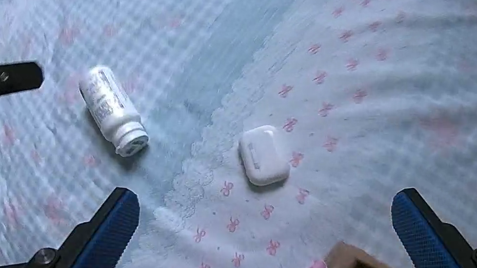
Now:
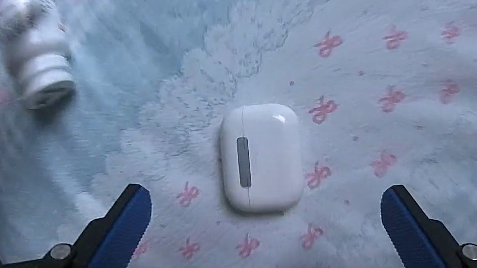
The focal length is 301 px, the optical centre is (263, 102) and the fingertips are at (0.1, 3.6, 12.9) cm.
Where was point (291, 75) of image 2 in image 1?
[269, 110]
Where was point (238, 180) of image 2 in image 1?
[253, 167]
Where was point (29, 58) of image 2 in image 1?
[118, 126]
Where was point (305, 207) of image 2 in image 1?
[294, 179]
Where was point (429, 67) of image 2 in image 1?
[344, 87]
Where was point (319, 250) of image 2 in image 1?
[310, 203]
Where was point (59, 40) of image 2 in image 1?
[135, 114]
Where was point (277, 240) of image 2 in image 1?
[283, 202]
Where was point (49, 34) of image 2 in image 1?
[128, 111]
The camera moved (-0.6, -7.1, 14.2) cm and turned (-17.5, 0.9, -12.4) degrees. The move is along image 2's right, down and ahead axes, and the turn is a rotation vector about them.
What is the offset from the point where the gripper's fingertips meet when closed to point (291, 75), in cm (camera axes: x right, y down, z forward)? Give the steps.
In image 1: (269, 110)
Lens distortion: small
Corrected for the turn = (269, 110) rotated by (17.5, -0.9, 12.4) degrees = (273, 17)
Shift in y = 17 - 75 = -58 px
Pixels from centre = 17 - 102 = -85 px
Depth = (focal length × move down - pixels from centre × move ahead) / shift = (301 × (-7.1) - (-85) × 14.2) / (-58) = (-2137.1 - (-1207)) / (-58) = -930.1 / (-58) = 16.0 cm
Right of the camera = (x - centre x) × depth / focal length = (291 - 263) × 16.0 / 301 = 1.5 cm
Down from the camera = (y - centre y) × depth / focal length = (75 - 102) × 16.0 / 301 = -1.4 cm
From the fingertips = (right, down, depth) - fingertips = (1.5, -1.4, 16.0) - (0.1, 3.6, 12.9) = (1.4, -5.0, 3.1) cm
Between the fingers? no
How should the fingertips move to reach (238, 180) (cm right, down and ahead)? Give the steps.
In image 1: (253, 167)
Lens distortion: small
Corrected for the turn = (253, 167) rotated by (17.5, -0.9, 12.4) degrees = (245, 71)
Shift in y = 71 - 180 = -109 px
Pixels from centre = 71 - 102 = -31 px
Depth = (focal length × move down - pixels from centre × move ahead) / shift = (301 × (-7.1) - (-31) × 14.2) / (-109) = (-2137.1 - (-440.2)) / (-109) = -1696.9 / (-109) = 15.6 cm
Right of the camera = (x - centre x) × depth / focal length = (238 - 263) × 15.6 / 301 = -1.3 cm
Down from the camera = (y - centre y) × depth / focal length = (180 - 102) × 15.6 / 301 = 4.0 cm
From the fingertips = (right, down, depth) - fingertips = (-1.3, 4.0, 15.6) - (0.1, 3.6, 12.9) = (-1.4, 0.4, 2.7) cm
Between the fingers? no
